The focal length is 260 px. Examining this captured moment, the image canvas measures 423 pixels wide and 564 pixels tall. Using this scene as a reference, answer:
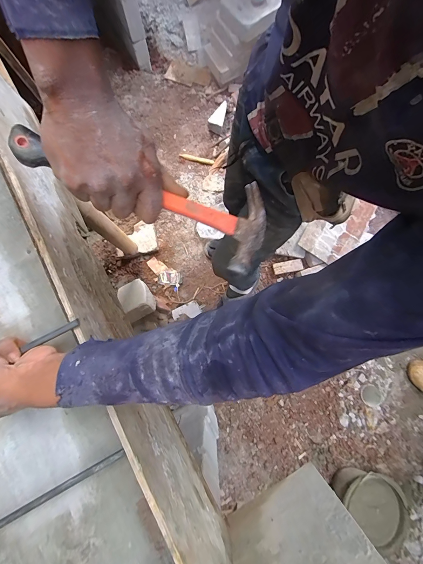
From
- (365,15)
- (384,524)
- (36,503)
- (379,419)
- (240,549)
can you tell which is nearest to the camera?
(365,15)

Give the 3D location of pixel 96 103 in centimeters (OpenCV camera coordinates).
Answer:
(-10.0, -15.7, 22.2)

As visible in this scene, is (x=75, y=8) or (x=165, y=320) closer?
(x=75, y=8)

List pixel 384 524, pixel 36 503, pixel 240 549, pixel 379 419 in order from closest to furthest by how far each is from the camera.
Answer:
pixel 36 503
pixel 240 549
pixel 384 524
pixel 379 419

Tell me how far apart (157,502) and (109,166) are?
35.7 cm

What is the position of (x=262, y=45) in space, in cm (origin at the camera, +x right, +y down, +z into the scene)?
(9.2, -42.5, 45.5)

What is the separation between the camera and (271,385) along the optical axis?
237mm

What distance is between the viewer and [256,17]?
108.4cm

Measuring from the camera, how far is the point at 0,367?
0.951ft

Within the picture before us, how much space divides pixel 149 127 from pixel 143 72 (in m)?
0.341

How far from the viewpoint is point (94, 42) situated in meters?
0.204

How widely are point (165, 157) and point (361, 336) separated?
4.549 ft

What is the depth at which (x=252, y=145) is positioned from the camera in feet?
1.751

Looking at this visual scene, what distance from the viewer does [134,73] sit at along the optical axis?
1390 millimetres

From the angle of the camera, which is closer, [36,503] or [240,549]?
[36,503]

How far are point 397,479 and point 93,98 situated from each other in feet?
5.211

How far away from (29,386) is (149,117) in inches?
59.09

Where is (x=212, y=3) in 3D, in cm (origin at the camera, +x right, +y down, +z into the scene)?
(0.4, -156.1, 140.5)

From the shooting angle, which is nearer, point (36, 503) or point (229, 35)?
point (36, 503)

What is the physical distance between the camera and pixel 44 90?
0.669 feet

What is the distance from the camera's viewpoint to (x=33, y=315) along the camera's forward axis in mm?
373

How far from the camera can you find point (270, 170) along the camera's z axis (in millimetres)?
537

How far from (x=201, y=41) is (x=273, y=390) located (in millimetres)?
1823
